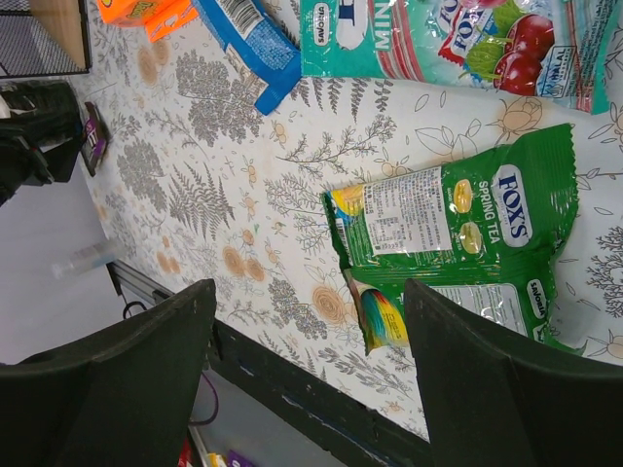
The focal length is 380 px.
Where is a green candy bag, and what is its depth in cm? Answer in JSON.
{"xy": [477, 226], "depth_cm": 20.7}
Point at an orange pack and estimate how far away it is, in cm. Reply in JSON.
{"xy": [161, 17], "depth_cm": 36.4}
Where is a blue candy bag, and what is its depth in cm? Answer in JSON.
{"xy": [265, 58], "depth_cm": 27.4}
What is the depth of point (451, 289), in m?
0.228
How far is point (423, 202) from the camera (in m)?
0.227
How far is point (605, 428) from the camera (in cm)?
5.1
